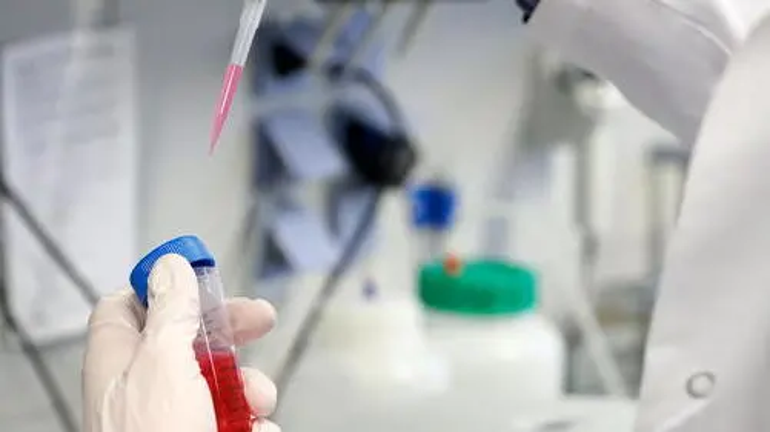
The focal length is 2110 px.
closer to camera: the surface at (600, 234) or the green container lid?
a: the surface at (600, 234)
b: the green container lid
b
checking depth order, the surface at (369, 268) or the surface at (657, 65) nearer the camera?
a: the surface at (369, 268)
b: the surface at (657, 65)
b
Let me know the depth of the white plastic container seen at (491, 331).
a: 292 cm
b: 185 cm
b
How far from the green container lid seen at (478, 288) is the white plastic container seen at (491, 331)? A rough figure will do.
4 cm.
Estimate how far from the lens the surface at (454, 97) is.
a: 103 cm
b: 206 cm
b
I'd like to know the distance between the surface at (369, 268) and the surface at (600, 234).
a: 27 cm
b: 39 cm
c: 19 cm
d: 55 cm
b
